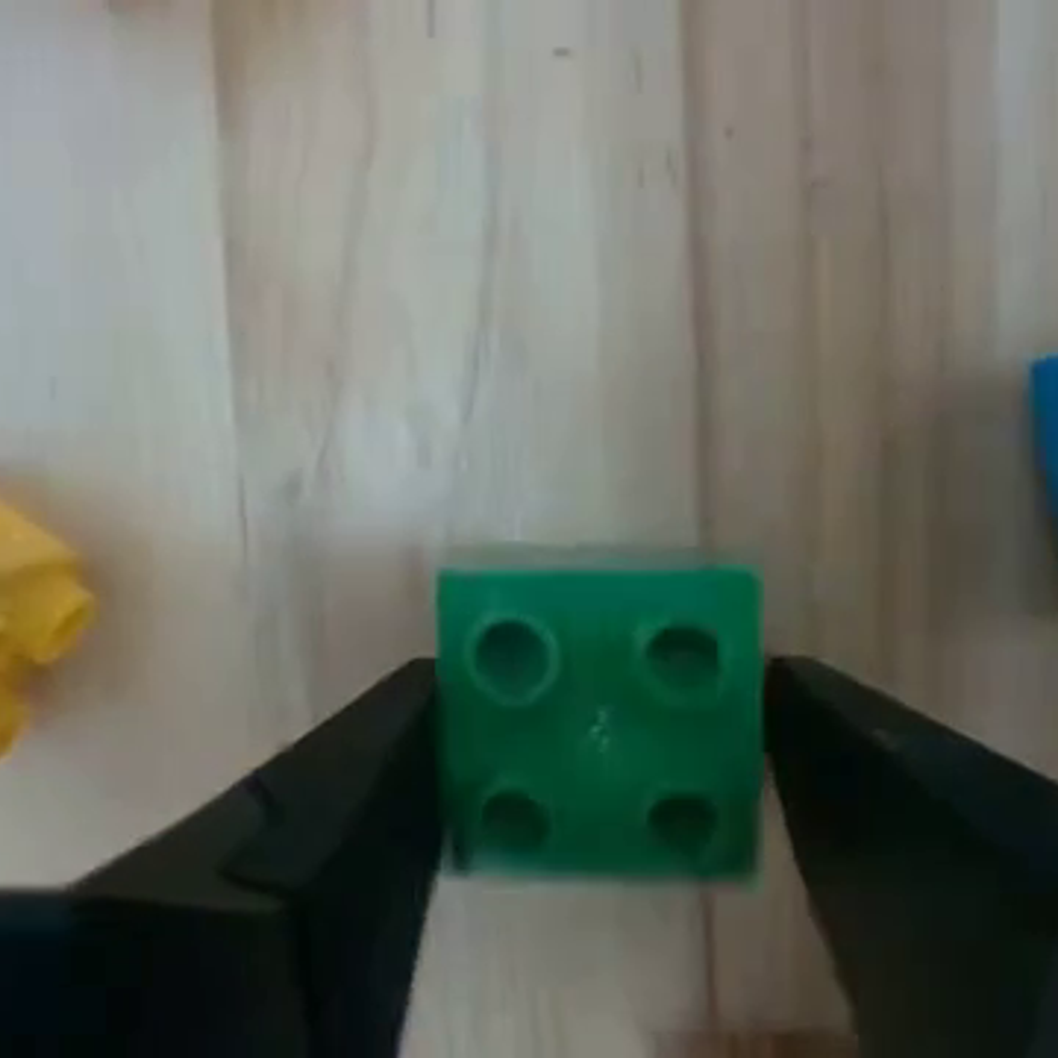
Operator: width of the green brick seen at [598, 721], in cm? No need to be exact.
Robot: 3 centimetres
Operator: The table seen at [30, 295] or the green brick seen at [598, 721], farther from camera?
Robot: the table
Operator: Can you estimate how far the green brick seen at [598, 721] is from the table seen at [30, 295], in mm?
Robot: 85 millimetres
